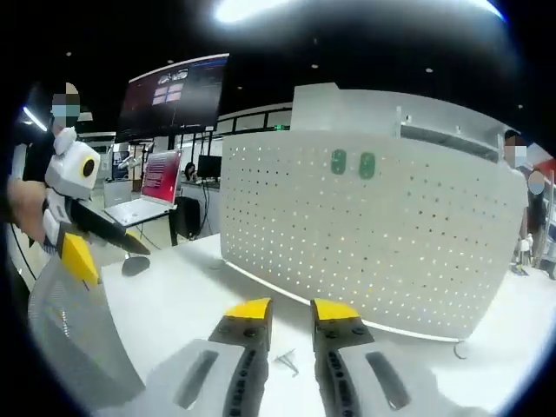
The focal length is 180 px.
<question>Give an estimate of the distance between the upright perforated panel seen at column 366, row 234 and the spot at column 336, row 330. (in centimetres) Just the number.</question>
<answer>25.5</answer>
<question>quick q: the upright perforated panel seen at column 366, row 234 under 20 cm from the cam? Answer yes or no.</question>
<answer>no</answer>
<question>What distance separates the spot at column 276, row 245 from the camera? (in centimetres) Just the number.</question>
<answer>40.7</answer>
